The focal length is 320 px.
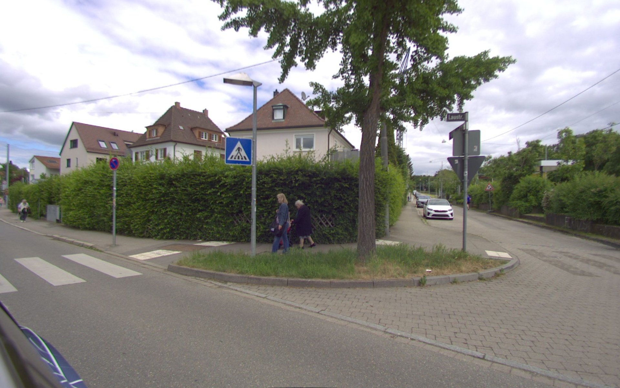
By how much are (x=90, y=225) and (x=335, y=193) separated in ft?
42.1

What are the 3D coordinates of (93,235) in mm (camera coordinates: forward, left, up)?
(13366, 8797, -1702)

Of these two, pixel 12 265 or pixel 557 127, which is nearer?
pixel 12 265

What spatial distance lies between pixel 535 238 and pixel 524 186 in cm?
1347

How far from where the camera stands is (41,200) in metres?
22.9

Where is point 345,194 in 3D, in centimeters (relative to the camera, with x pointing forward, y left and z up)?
(1031, -129, -4)

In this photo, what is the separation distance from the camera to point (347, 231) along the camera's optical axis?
1038cm

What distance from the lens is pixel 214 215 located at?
10901 millimetres

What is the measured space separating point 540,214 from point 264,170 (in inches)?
802

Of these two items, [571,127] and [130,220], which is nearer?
[130,220]

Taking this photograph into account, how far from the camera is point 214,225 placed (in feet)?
35.9

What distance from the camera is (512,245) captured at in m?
10.9

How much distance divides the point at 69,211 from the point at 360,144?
1796 cm

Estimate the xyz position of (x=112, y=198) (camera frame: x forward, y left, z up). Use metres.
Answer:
(13.78, 8.22, -0.25)

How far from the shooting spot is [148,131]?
39.7m

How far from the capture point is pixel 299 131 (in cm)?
2765

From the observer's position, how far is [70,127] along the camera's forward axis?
2001 inches

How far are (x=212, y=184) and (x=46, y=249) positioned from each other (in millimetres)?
5253

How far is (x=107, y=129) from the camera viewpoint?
54629mm

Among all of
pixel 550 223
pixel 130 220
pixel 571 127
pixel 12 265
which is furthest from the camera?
pixel 550 223

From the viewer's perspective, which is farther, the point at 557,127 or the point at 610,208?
the point at 557,127

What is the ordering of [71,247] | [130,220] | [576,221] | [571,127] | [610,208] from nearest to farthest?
[71,247]
[130,220]
[610,208]
[576,221]
[571,127]

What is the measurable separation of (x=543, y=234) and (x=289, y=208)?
1319 centimetres
